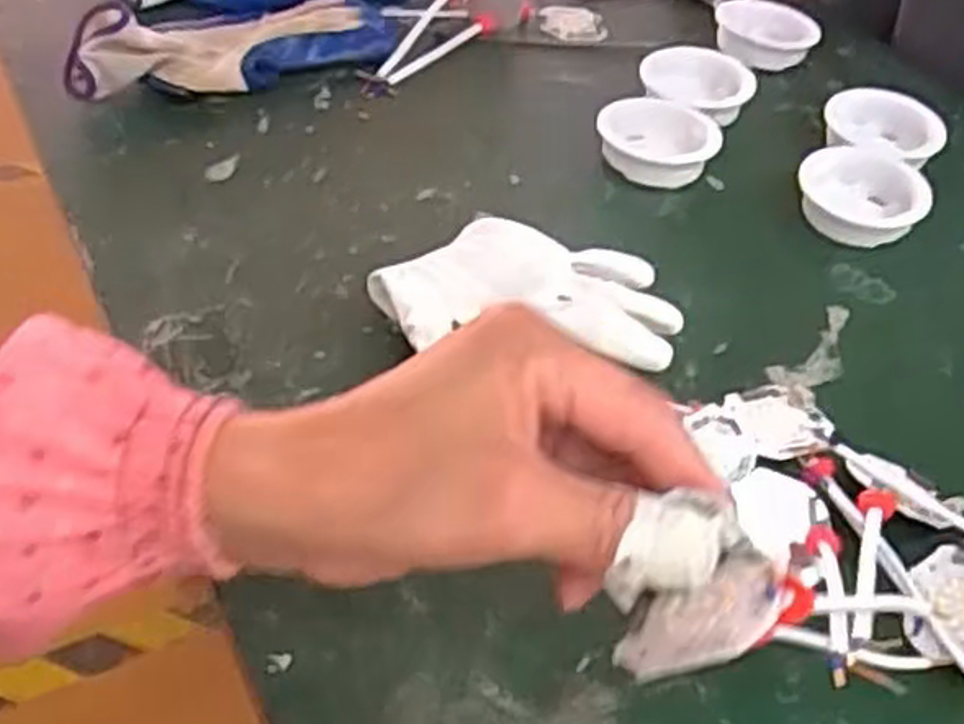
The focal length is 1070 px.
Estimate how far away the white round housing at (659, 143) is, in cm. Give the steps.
Edge pixels: (597, 135), (723, 135)
Physical size ~ 7.7 cm
Apparent size = 723 - 597 = 126 px
Distance = focal length * physical size / apparent size = 1070 * 7.7 / 126 = 65.4 cm
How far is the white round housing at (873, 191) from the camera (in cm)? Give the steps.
Edge pixels: (800, 197), (934, 197)
Physical size ~ 7.9 cm
Apparent size = 934 - 800 = 134 px
Distance = focal length * physical size / apparent size = 1070 * 7.9 / 134 = 63.1 cm
